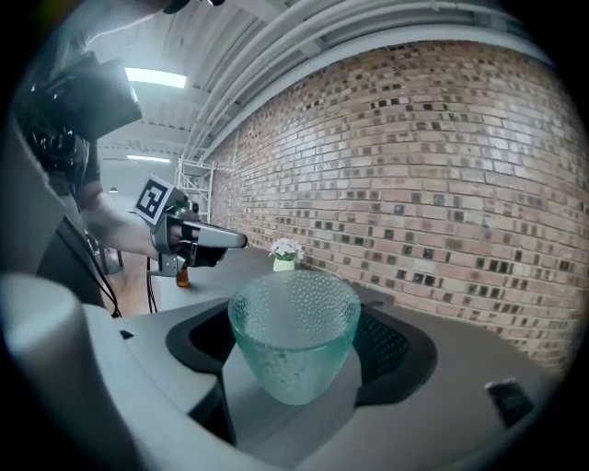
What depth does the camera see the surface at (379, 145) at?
57.7cm
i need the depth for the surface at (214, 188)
218.0cm
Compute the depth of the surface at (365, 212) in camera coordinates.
65.7cm
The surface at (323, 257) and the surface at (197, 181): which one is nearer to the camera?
the surface at (323, 257)
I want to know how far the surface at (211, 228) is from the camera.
19.6cm
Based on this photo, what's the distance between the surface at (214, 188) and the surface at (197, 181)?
105.8cm
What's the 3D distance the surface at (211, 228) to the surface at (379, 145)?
80.5cm
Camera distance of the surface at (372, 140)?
59.7cm
